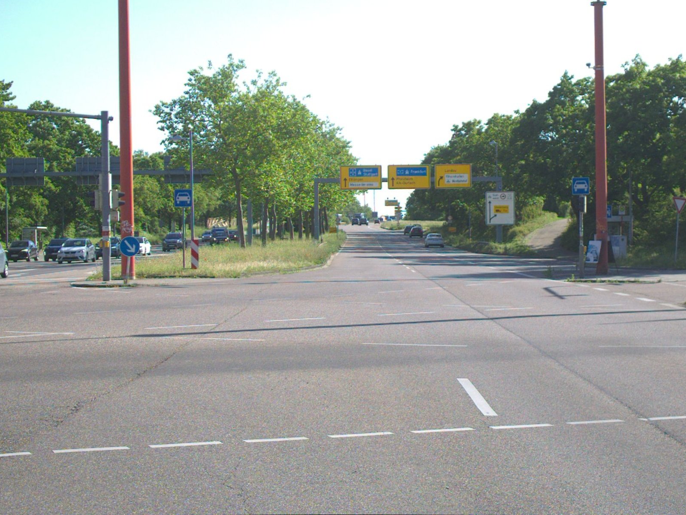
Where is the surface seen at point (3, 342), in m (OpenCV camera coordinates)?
(-4.73, 1.18, 20.46)

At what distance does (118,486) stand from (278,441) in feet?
7.47

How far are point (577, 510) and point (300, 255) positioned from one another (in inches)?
2083

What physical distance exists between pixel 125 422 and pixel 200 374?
3951 mm

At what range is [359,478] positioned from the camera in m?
9.54

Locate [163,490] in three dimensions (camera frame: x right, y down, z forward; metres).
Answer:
(-1.12, 1.45, 9.18)

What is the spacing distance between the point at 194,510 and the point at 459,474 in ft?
6.71

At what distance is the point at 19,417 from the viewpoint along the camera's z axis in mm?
12471

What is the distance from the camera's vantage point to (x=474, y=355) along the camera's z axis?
733 inches

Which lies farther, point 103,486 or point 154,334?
point 154,334

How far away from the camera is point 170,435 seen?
11429 mm

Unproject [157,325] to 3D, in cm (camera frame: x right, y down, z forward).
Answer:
(-311, 112, 2452)

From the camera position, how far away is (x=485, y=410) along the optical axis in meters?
13.0

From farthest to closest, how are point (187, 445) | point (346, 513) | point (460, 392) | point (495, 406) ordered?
1. point (460, 392)
2. point (495, 406)
3. point (187, 445)
4. point (346, 513)

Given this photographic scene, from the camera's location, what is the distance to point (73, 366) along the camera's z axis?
16907mm

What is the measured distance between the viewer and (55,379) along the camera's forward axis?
15532mm

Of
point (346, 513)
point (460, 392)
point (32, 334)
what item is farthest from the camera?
point (32, 334)

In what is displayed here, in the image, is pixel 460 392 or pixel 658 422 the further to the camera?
pixel 460 392

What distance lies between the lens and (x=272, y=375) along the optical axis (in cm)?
1597

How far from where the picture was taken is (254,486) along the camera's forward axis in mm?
9353

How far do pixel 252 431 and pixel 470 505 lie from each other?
335 centimetres

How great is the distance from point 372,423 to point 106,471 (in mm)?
3043
